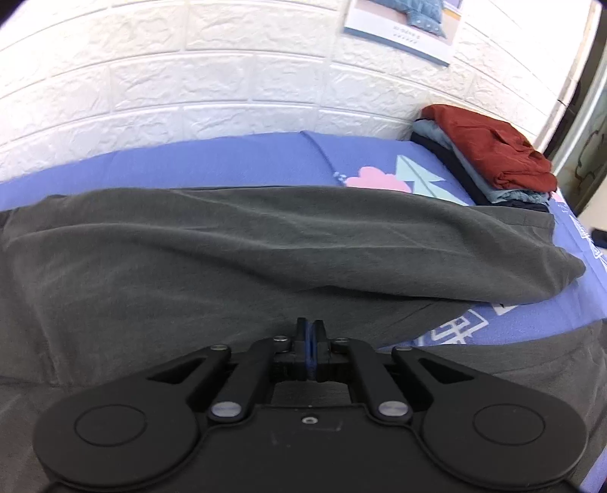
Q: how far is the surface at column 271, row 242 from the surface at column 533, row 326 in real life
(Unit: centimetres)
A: 27.2 centimeters
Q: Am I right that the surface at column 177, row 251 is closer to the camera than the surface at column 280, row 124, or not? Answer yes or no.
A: yes
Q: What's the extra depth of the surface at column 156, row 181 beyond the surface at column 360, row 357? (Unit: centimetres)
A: 15.0 centimeters
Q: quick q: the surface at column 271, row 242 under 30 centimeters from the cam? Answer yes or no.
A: yes
